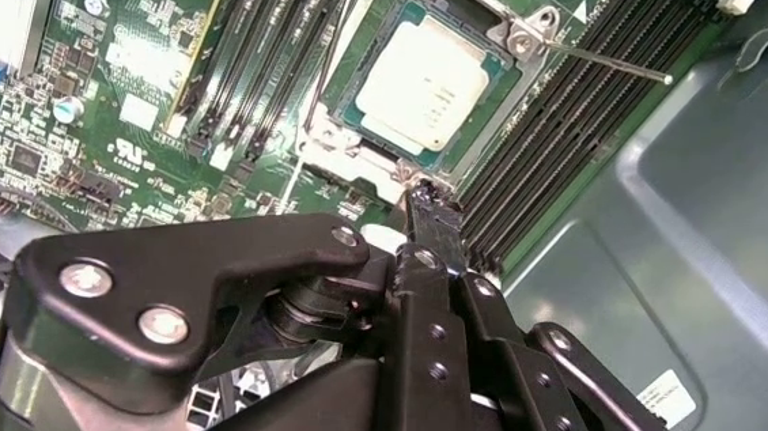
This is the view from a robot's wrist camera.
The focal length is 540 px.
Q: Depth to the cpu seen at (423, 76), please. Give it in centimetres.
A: approximately 20.9 cm
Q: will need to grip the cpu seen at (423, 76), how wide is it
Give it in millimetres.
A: approximately 42 mm
